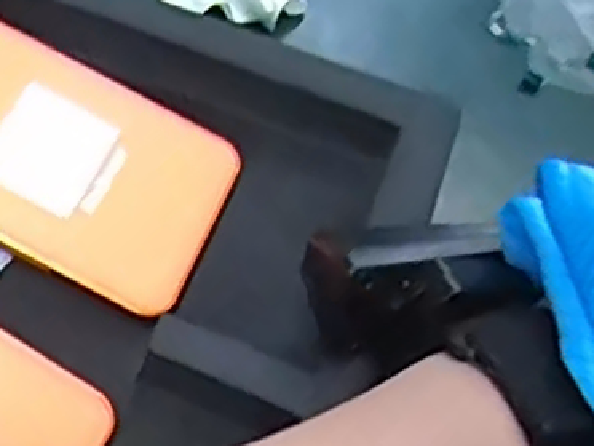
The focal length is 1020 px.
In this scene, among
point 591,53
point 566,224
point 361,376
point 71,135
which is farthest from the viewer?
point 591,53

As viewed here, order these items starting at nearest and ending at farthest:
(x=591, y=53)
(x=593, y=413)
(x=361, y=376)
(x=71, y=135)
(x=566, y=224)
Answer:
(x=593, y=413) < (x=566, y=224) < (x=361, y=376) < (x=71, y=135) < (x=591, y=53)

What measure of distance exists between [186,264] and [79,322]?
3.9cm

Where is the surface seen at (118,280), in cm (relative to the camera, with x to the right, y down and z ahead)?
(-5.6, 1.8, 32.2)

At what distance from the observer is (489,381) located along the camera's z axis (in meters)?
0.256

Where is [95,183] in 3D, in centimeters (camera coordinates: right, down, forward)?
(-6.7, -1.3, 33.5)

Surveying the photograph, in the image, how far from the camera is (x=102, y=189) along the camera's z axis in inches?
13.18

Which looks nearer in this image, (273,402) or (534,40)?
(273,402)

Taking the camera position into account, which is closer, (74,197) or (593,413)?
(593,413)

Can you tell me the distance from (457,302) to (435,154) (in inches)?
3.17

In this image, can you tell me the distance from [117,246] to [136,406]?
0.168 ft

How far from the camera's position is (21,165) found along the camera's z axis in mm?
329

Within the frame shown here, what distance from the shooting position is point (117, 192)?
0.335 metres

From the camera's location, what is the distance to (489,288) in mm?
290

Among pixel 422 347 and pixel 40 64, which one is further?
pixel 40 64

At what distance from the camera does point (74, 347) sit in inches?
12.75

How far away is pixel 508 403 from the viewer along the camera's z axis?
0.251 metres

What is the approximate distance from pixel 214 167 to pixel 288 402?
0.292 feet

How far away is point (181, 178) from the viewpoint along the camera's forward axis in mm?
344

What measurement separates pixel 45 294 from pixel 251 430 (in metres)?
0.079

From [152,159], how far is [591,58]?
197mm

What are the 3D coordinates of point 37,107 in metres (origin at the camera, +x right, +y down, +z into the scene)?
(-0.088, -0.039, 0.339)

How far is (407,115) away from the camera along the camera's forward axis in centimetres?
36.5
